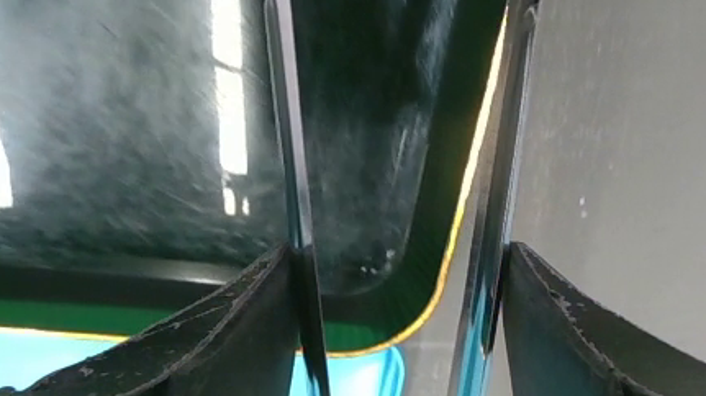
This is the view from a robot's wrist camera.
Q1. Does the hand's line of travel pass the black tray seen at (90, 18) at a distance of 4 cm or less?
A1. nope

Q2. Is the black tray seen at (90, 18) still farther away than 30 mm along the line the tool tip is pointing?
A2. yep

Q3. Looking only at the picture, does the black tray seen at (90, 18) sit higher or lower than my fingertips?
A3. higher

